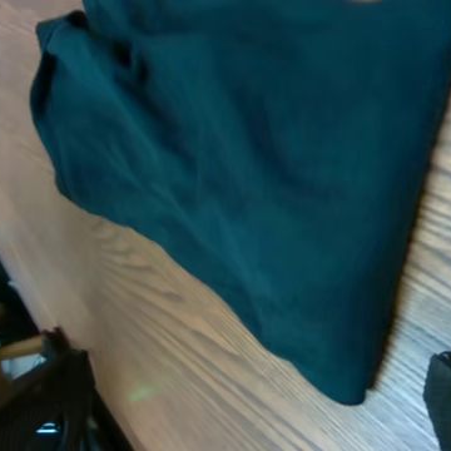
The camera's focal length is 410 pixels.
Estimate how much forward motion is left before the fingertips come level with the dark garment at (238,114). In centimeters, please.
12
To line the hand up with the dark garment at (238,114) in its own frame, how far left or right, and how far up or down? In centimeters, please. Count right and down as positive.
(-1, -4)
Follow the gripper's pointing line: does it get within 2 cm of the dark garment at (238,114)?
No.
